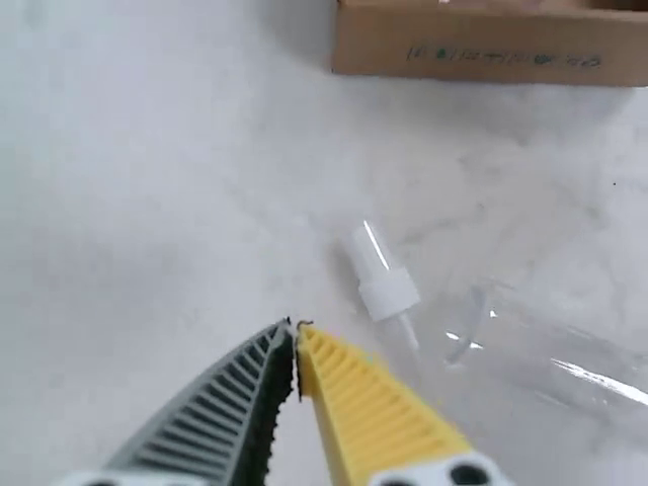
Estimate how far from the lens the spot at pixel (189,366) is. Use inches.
8.0in.
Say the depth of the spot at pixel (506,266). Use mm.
219mm.
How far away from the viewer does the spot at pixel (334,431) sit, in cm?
8.9cm.
